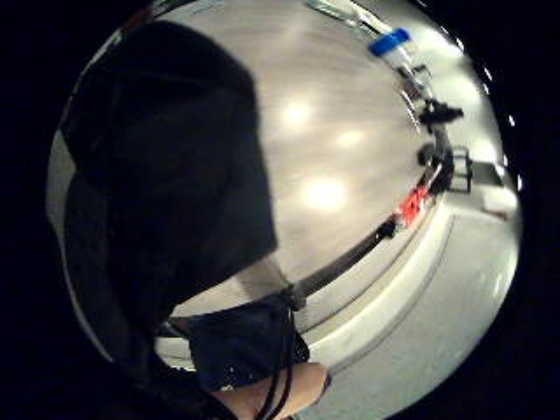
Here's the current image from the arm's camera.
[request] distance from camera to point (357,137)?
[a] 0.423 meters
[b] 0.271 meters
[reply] [b] 0.271 meters
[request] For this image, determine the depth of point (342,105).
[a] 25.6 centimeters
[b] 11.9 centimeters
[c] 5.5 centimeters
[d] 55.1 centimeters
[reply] [a] 25.6 centimeters
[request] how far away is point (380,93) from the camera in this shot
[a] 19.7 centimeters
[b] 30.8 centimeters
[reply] [b] 30.8 centimeters
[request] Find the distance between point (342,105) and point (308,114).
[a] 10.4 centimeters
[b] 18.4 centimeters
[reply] [a] 10.4 centimeters
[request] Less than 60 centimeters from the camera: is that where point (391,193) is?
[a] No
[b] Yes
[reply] [b] Yes
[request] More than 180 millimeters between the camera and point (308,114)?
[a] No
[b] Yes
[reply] [b] Yes
